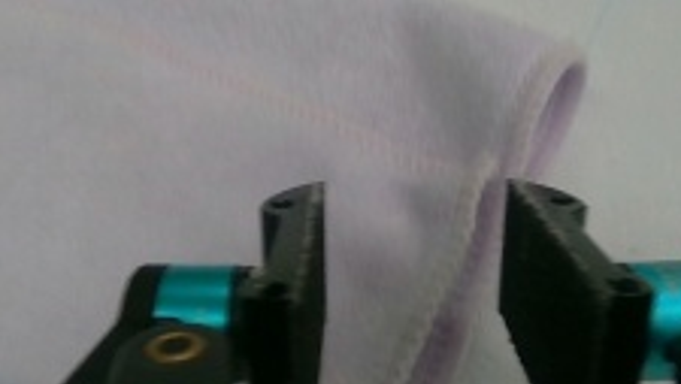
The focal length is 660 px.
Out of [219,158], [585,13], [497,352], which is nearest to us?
[497,352]

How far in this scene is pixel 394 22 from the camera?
0.447 feet

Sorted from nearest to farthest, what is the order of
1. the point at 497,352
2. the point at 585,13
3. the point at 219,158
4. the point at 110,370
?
the point at 110,370
the point at 497,352
the point at 219,158
the point at 585,13

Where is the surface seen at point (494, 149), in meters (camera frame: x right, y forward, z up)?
(0.028, 0.118, 0.008)

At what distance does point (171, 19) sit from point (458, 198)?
3.48 inches

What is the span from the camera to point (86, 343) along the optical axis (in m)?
0.13

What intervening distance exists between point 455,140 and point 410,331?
37 mm

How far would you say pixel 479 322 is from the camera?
106 mm

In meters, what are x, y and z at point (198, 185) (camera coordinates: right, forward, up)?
(-0.029, 0.134, 0.001)

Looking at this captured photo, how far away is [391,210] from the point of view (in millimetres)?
119

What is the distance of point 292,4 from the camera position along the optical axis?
149 millimetres

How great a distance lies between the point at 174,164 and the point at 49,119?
0.126 ft

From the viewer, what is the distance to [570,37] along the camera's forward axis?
152mm

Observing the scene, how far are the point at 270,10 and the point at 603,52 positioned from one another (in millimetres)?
77

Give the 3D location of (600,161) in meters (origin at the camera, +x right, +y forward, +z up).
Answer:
(0.055, 0.138, 0.006)

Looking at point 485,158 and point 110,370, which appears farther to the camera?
point 485,158

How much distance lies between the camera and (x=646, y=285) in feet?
0.23

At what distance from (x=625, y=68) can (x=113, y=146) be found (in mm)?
115

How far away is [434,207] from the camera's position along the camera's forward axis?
11.7cm

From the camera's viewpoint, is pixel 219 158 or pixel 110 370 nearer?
pixel 110 370

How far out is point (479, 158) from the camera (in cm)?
11.9

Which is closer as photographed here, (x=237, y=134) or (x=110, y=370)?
(x=110, y=370)
